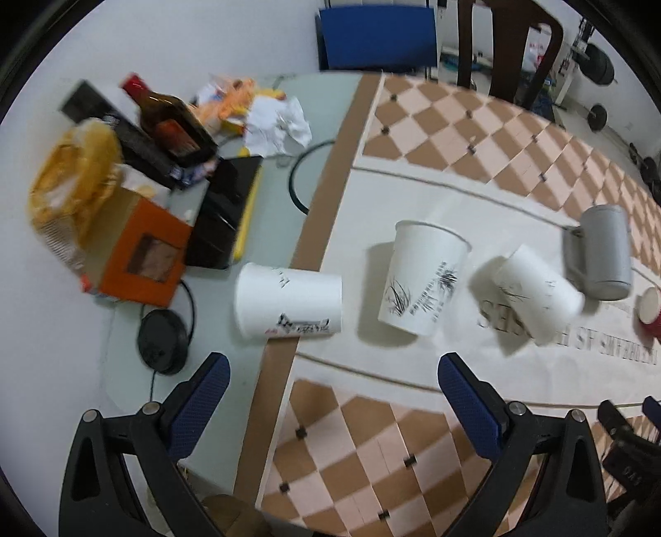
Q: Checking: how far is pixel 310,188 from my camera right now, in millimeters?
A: 295 mm
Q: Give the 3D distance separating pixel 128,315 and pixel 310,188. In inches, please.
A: 13.4 in
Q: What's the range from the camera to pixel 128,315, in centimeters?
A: 30.3 cm
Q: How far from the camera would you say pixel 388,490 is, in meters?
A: 0.198 m
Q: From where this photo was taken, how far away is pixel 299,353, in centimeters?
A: 25.0 cm
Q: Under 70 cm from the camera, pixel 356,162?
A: Yes
